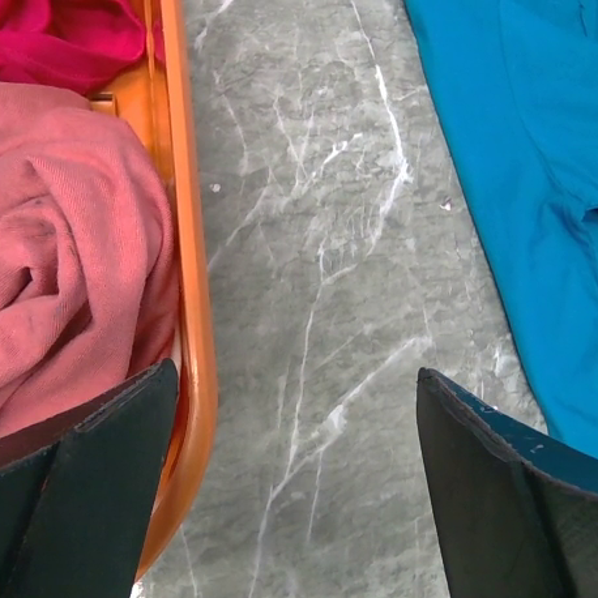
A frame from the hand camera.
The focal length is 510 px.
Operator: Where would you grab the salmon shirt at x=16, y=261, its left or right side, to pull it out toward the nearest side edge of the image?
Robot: left
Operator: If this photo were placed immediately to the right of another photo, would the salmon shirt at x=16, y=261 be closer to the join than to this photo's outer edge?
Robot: yes
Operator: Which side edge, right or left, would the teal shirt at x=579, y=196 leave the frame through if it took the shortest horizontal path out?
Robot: right
